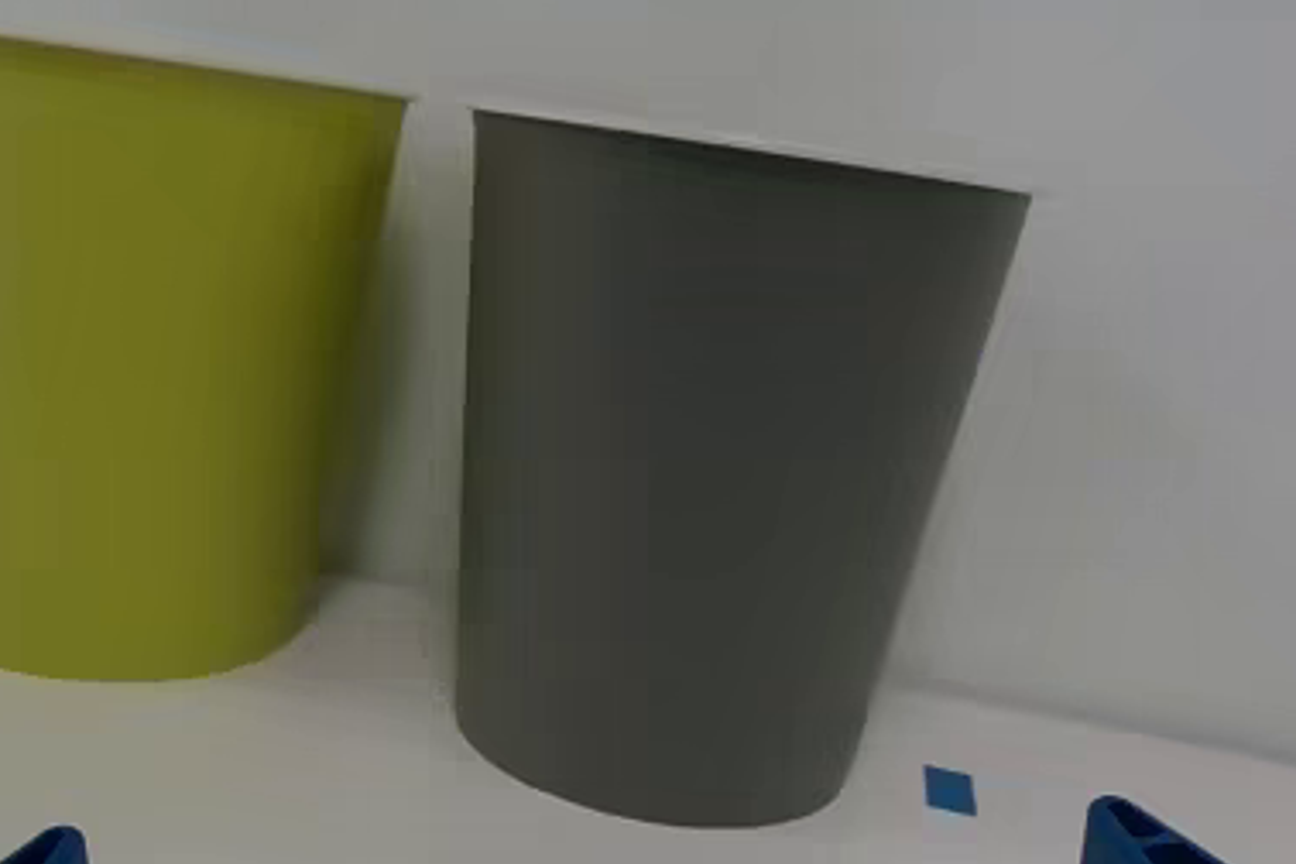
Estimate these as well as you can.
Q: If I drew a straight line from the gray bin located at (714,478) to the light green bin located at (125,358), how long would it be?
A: The distance is about 20.8 centimeters.
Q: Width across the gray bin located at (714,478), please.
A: Looks like 16.4 centimeters.
